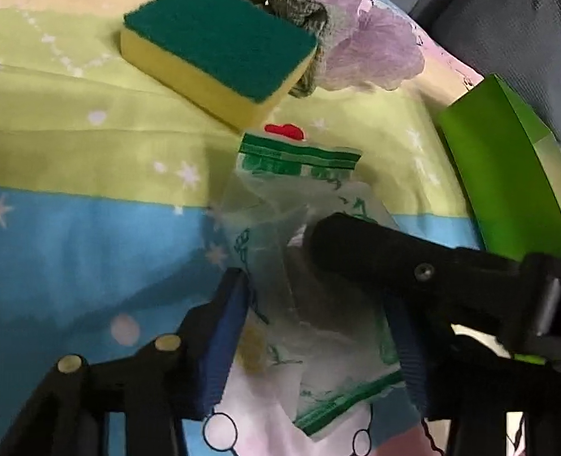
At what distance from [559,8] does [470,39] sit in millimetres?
192

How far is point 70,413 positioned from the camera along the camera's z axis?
57mm

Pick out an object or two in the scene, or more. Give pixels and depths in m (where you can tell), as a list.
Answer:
- green-and-yellow sponge (216, 52): 0.146 m
- purple mesh puff (369, 47)
- bright green box (505, 171): 0.228 m

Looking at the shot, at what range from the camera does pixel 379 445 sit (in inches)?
5.39

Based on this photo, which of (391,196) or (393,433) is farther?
(391,196)

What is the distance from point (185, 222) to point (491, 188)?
0.231 meters

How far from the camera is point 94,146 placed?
13.3 cm

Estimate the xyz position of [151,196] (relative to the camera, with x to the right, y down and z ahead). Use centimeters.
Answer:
(-5.5, -1.2, 14.0)

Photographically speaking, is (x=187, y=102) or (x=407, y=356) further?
(x=187, y=102)

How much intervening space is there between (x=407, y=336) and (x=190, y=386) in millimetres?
57

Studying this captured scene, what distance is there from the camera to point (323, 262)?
0.102 metres

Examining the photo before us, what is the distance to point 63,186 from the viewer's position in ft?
0.400

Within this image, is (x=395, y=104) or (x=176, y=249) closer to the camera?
(x=176, y=249)

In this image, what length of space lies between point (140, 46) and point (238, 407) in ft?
0.551

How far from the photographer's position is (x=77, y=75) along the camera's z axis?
5.55 inches

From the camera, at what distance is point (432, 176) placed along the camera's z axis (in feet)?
0.816

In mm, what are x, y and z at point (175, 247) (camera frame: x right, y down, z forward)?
(-43, 9, 138)

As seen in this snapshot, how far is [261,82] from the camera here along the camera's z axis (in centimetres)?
14.6
